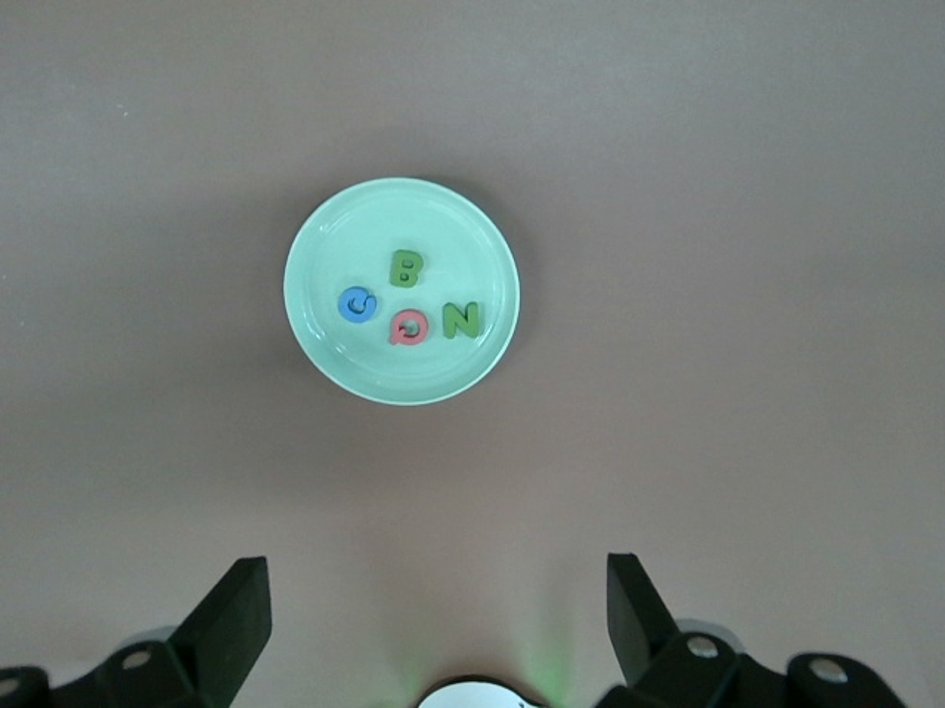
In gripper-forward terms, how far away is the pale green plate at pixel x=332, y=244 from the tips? About 33.9 centimetres.
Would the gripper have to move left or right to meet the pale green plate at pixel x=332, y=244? Left.
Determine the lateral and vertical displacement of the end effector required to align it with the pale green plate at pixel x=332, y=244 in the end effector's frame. Left 10.8 centimetres, up 11.7 centimetres.
